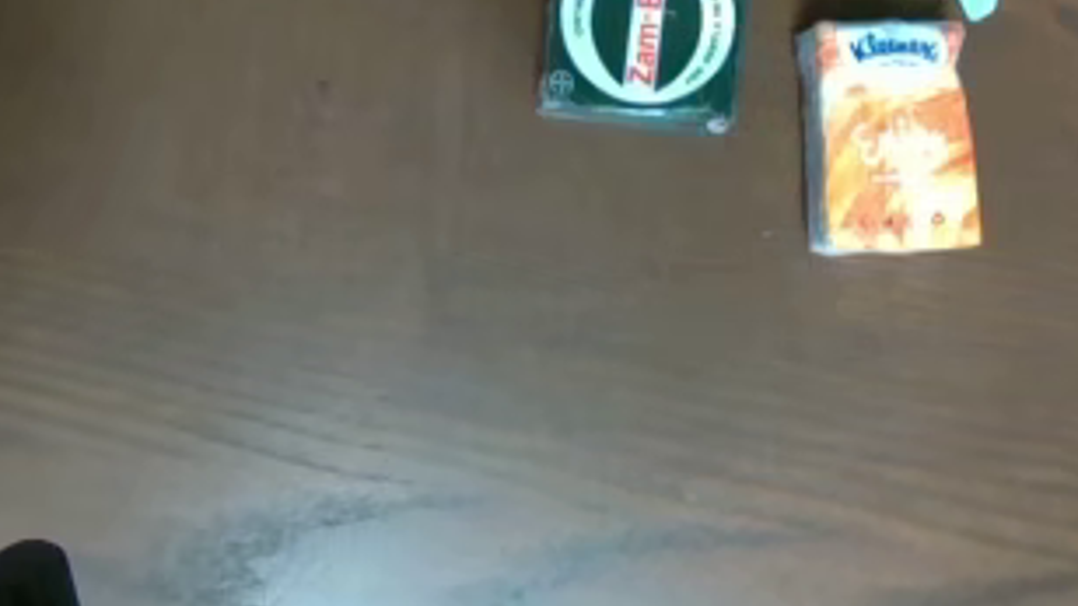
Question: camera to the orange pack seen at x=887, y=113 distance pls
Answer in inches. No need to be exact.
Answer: 14 in

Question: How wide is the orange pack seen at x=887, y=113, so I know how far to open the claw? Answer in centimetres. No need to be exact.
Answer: 5 cm

